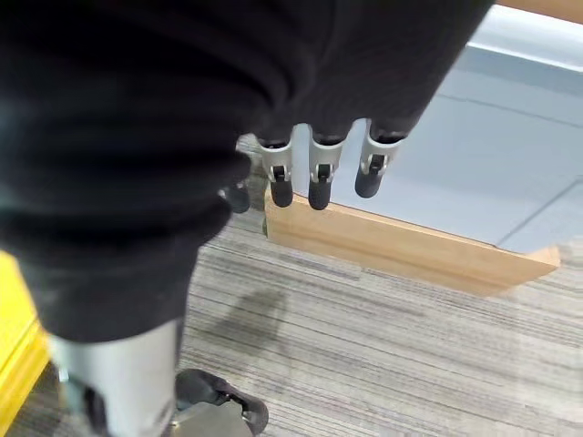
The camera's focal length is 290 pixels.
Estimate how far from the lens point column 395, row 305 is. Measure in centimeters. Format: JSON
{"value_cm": 62.5}
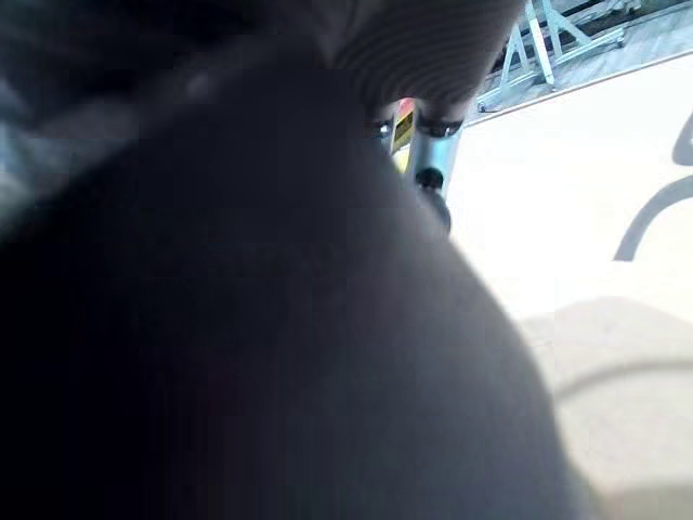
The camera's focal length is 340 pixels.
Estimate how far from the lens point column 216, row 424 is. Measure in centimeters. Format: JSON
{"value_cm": 6.0}
